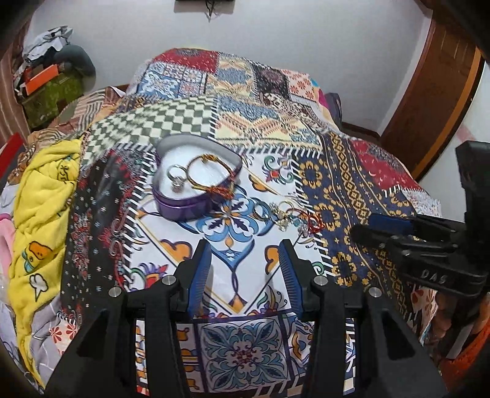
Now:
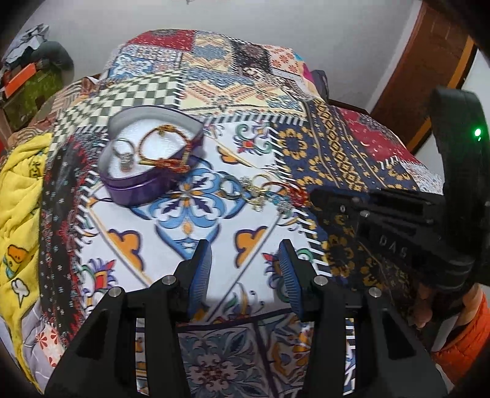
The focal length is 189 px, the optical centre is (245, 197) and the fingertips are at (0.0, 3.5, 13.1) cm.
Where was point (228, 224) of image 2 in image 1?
[260, 240]
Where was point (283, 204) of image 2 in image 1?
[302, 226]
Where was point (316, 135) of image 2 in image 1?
[330, 166]
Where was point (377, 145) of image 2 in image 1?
[382, 175]
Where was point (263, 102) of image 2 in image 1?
[287, 136]
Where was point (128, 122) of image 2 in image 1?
[172, 146]
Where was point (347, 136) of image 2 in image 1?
[357, 167]
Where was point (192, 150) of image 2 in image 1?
[234, 180]
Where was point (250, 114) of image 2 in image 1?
[276, 148]
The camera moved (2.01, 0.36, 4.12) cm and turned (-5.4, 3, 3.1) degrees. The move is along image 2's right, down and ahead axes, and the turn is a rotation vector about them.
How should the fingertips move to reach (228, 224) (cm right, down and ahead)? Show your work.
In image 1: (260, 240)
Lens distortion: small
With the camera's turn undone = (260, 240) rotated by (5.4, -3, -3.1) degrees = (252, 221)
Shift in x = 252 − 228 = 24 px
Pixels from centre = 252 − 245 = 7 px
Depth = (focal length × move right − pixels from centre × move ahead) ÷ shift = (189 × 2.01 − 7 × 4.12) ÷ 24 = (379.89 − 28.84) ÷ 24 = 351.05 ÷ 24 = 14.6 cm
Right of the camera = (x − centre x) × depth ÷ focal length = (228 − 245) × 14.6 ÷ 189 = -1.3 cm
Down from the camera = (y − centre y) × depth ÷ focal length = (224 − 197) × 14.6 ÷ 189 = 2.1 cm
From the fingertips = (right, down, depth) − fingertips = (-1.3, 2.1, 14.6) − (0.0, 3.5, 13.1) = (-1.3, -1.4, 1.5) cm
Would closing now pinch that exact spot? no
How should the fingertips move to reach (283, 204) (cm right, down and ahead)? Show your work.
In image 1: (302, 226)
Lens distortion: small
With the camera's turn undone = (302, 226) rotated by (5.4, -3, -3.1) degrees = (292, 205)
Shift in x = 292 − 283 = 9 px, too small to triangulate
Depth by eye ≈ 17.1 cm
Right of the camera = (x − centre x) × depth ÷ focal length = (283 − 245) × 17.1 ÷ 189 = 3.4 cm
Down from the camera = (y − centre y) × depth ÷ focal length = (204 − 197) × 17.1 ÷ 189 = 0.6 cm
From the fingertips = (right, down, depth) − fingertips = (3.4, 0.6, 17.1) − (0.0, 3.5, 13.1) = (3.4, -2.9, 4.0) cm
Would closing now pinch that exact spot? no
